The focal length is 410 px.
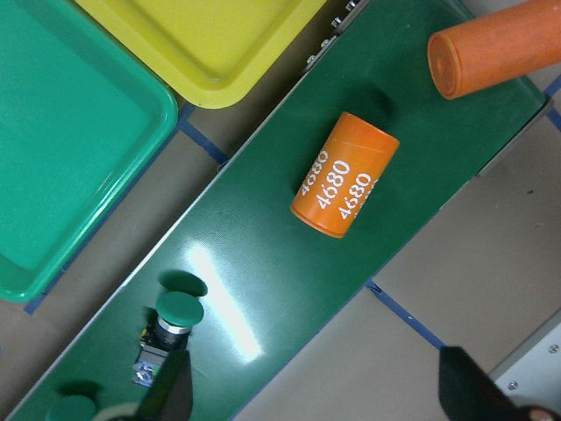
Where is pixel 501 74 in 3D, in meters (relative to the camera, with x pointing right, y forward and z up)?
(0.143, 0.264, 0.088)

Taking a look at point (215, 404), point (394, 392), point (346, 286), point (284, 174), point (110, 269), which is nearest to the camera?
point (284, 174)

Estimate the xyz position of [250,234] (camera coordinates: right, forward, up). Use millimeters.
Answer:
(-26, 327, -19)

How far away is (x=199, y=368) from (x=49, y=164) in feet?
0.74

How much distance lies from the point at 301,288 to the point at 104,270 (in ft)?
0.65

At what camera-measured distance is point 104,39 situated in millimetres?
321

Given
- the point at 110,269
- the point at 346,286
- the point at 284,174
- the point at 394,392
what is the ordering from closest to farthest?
the point at 284,174
the point at 346,286
the point at 110,269
the point at 394,392

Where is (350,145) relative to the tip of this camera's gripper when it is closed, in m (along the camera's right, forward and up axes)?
(0.034, 0.117, 0.102)

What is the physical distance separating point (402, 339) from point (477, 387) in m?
0.34

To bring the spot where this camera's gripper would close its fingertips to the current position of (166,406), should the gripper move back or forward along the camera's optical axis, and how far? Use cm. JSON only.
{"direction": "back", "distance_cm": 4.5}

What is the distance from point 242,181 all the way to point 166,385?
0.21m

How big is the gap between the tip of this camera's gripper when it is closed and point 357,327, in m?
0.29

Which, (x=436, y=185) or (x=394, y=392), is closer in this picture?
(x=436, y=185)

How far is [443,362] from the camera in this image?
14.1 centimetres

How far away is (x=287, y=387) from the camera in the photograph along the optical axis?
0.45 m

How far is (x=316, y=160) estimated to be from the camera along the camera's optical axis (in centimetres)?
30.0

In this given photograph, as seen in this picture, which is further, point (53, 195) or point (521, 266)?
point (521, 266)

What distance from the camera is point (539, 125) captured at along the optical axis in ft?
1.26

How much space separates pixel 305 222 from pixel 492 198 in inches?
8.04

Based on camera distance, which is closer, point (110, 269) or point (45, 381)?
point (45, 381)

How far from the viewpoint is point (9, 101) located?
351mm

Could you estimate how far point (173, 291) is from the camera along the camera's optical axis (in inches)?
13.17

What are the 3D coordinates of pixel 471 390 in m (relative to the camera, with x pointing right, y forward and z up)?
(0.055, 0.119, -0.053)

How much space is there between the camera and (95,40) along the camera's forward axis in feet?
1.06

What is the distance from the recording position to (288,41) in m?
0.32

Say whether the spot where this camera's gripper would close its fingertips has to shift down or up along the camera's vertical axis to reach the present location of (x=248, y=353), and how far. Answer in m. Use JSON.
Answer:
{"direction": "down", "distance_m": 0.067}

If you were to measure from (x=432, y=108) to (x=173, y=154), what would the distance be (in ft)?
0.73
